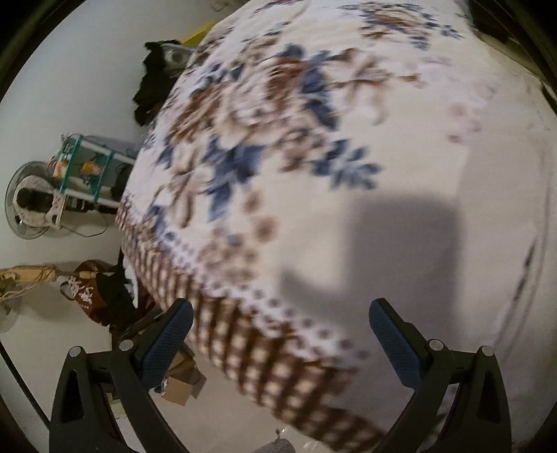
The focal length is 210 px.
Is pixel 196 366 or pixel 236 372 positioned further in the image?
pixel 196 366

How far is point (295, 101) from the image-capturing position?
22.8cm

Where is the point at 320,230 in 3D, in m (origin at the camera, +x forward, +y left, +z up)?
(0.190, -0.035, 0.006)

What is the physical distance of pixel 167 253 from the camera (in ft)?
0.986

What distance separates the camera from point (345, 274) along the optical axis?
0.173m

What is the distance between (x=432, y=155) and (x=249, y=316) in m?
0.236

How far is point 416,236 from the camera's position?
0.483 ft

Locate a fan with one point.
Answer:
(28, 206)

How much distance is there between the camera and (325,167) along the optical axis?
19.8 cm

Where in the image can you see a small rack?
(91,167)

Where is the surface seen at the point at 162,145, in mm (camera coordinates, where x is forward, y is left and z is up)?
(369, 248, 192)

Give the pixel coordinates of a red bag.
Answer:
[91,293]

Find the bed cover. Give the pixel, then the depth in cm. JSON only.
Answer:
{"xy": [265, 167], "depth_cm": 23.3}

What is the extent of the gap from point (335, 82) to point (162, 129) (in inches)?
16.27

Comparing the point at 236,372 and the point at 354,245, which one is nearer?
the point at 354,245

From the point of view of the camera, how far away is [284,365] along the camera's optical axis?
0.594ft

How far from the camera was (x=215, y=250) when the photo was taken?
0.249 metres

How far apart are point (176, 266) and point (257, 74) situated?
1.068ft

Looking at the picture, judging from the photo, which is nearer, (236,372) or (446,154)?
(446,154)

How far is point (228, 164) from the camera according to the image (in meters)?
0.263

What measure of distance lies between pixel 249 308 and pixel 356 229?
5.16 inches
